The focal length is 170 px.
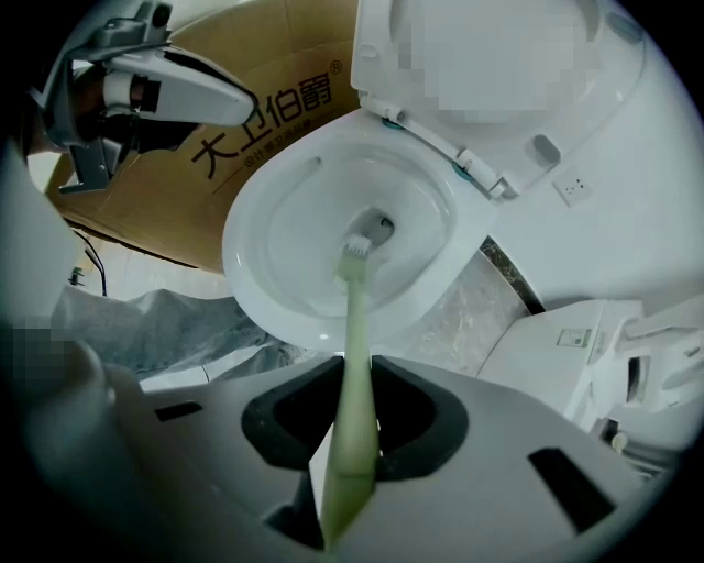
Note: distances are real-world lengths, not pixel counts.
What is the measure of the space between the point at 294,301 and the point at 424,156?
1.118 ft

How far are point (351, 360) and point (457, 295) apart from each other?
0.64 meters

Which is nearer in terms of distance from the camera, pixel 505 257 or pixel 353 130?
pixel 353 130

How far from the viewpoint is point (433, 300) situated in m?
0.20

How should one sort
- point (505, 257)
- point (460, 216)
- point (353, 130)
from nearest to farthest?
point (460, 216)
point (353, 130)
point (505, 257)

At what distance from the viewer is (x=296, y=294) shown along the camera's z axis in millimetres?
285

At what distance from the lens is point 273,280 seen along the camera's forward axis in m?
0.27

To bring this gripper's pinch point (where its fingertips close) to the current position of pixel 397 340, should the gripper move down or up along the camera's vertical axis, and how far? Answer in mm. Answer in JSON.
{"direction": "down", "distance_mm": 179}

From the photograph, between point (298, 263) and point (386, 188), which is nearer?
point (298, 263)

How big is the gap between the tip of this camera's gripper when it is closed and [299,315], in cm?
11.2

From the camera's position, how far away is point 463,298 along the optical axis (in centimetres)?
60.1

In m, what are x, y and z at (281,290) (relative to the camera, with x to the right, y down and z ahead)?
(-0.125, 0.023, 0.266)

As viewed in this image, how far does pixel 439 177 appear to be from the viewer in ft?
0.81

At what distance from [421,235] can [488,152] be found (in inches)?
7.75

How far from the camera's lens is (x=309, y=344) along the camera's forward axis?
0.19 metres

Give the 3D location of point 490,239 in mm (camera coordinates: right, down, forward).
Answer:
(545, -155, 556)

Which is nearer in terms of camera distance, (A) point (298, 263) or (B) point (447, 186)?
(B) point (447, 186)

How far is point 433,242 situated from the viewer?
0.962 ft

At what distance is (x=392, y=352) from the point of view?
0.57 metres

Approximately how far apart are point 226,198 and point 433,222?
1.567 feet

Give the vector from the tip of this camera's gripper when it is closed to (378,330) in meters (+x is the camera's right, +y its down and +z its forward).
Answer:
(0.036, 0.012, 0.092)

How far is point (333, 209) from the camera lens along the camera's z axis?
380mm

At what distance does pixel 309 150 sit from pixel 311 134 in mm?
41

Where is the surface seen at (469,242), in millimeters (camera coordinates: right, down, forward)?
(170, -52, 218)

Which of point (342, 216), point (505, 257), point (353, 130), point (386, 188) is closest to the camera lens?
point (353, 130)

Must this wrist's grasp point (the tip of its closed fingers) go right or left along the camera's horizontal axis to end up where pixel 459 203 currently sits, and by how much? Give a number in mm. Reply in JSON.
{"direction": "right", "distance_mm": 175}

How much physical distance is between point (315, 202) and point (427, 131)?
26.6 centimetres
